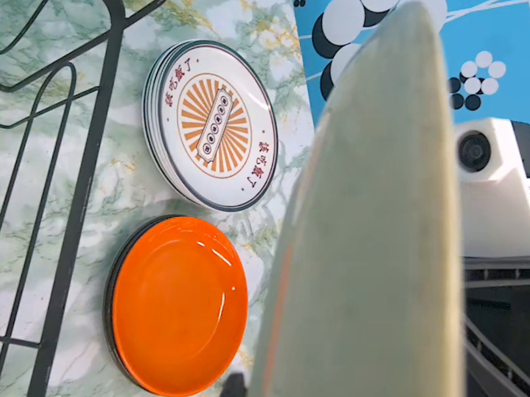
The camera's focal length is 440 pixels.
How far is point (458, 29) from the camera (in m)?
0.61
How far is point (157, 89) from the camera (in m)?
0.42
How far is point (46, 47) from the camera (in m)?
0.39
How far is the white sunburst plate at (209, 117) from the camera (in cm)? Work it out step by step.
True span: about 17.5 cm
Edges: (195, 40), (225, 210)
Span in pixels = sqrt((225 - 195)^2 + (210 - 40)^2) = 173 px
Depth = focal length * true span / span in pixels = 440 * 17.5 / 173 = 44.5 cm
